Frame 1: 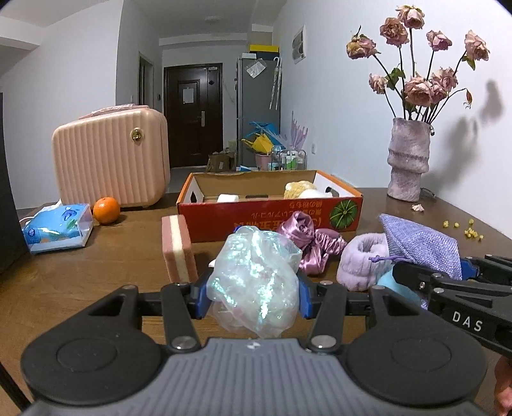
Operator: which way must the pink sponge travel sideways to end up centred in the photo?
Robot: Right
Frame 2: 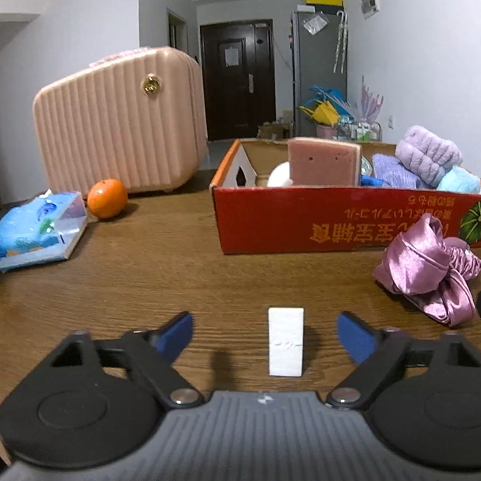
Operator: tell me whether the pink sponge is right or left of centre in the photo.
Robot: Right
